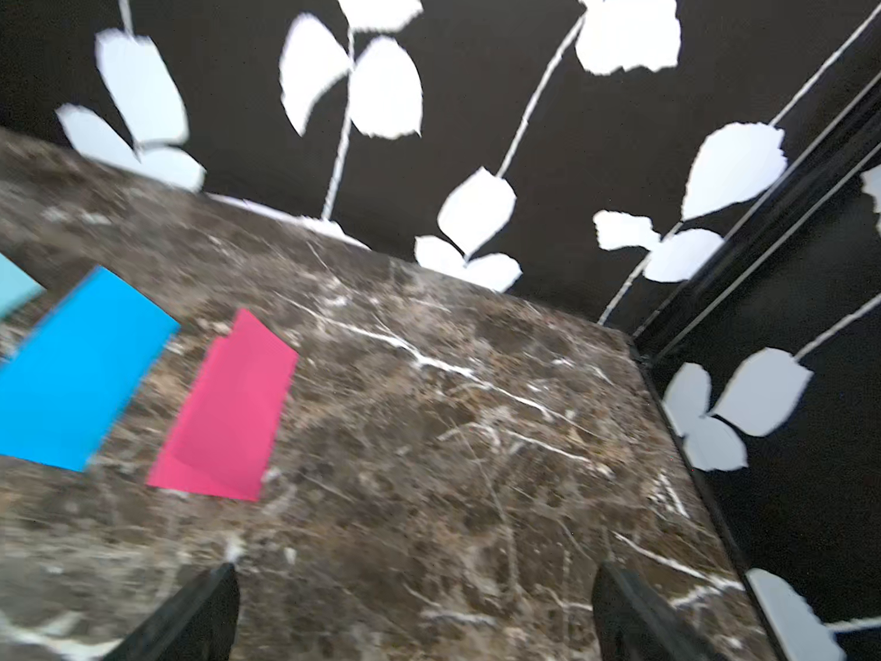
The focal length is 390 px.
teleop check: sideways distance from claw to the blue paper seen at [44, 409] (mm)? 207 mm to the left
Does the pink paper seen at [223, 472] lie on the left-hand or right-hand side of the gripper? left
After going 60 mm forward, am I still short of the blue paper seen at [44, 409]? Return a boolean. true
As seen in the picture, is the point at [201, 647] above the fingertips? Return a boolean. false
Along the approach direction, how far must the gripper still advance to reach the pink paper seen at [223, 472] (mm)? roughly 123 mm
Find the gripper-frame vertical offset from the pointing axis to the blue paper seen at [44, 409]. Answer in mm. 33 mm down
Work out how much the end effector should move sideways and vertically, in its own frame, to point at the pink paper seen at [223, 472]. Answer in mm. 116 mm to the left and 77 mm down
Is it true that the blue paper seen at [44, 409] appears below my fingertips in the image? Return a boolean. false
